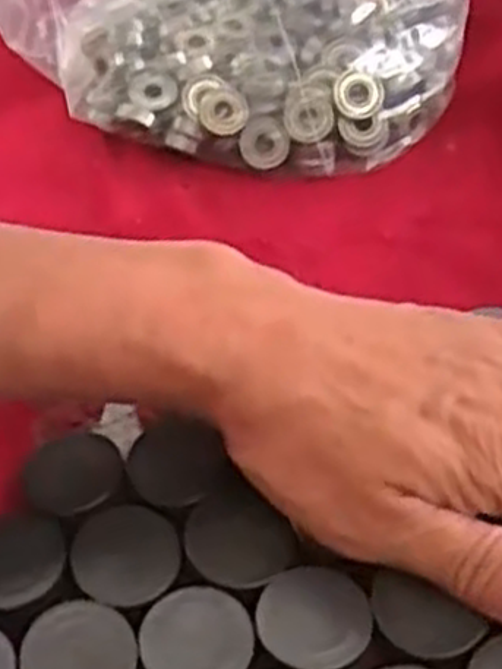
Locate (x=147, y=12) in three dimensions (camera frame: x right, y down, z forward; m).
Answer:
(-0.047, -0.146, 0.478)

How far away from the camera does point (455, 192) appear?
45.0 centimetres

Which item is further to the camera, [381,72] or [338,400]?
[381,72]

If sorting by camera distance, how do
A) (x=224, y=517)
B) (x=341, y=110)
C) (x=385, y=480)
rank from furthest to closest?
(x=341, y=110), (x=224, y=517), (x=385, y=480)

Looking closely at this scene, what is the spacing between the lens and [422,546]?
0.303 meters

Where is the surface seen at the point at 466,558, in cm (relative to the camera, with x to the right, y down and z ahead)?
(5.8, 6.1, 30.1)

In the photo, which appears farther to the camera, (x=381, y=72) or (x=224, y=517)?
(x=381, y=72)

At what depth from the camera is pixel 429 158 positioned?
472mm

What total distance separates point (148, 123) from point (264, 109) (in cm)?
5.1

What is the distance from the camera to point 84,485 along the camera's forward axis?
348 millimetres

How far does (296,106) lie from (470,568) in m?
0.225

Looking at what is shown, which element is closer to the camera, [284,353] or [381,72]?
[284,353]

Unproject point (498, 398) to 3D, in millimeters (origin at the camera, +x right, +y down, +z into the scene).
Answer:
(72, 18, 320)

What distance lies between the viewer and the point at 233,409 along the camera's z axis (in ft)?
1.022

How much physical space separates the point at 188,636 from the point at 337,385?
0.083 meters

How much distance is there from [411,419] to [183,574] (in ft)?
0.270

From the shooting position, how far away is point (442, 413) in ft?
1.020

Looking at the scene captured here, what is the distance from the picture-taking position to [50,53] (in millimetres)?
456

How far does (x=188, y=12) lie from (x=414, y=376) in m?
0.247

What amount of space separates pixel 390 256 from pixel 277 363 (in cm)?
13.3

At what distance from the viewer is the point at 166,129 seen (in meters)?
0.461

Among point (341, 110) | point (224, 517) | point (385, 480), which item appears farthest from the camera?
point (341, 110)

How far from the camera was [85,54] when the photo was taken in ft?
1.536
